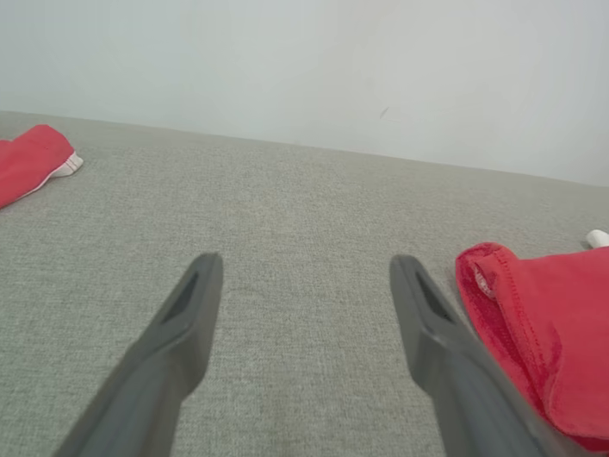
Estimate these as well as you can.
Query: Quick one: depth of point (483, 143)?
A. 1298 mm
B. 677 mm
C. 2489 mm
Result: B
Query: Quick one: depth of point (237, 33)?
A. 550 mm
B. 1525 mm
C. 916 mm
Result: A
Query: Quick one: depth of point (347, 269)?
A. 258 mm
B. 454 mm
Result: A
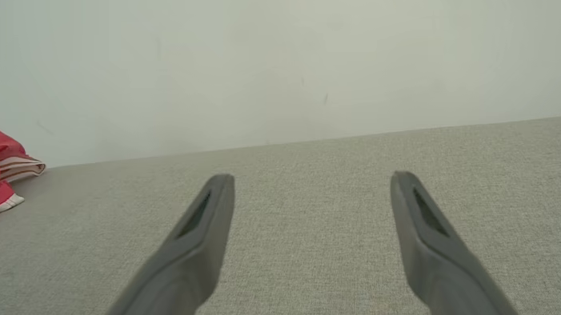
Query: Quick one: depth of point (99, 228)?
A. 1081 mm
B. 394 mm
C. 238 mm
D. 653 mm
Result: B
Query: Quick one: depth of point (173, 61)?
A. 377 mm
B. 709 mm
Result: B
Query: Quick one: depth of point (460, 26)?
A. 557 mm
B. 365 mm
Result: A
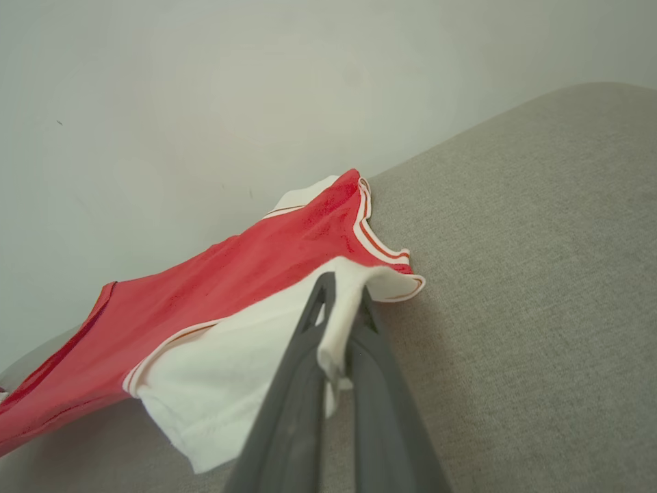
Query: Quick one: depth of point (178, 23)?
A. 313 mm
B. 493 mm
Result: B
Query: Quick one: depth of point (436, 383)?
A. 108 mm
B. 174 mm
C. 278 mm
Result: B
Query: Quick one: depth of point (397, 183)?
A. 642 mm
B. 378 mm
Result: B
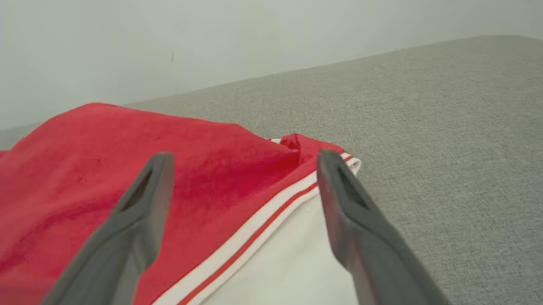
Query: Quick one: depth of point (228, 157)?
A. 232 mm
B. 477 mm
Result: A
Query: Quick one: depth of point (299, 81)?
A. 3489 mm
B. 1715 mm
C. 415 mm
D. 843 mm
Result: C
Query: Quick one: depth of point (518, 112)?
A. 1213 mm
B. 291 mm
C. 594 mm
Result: B
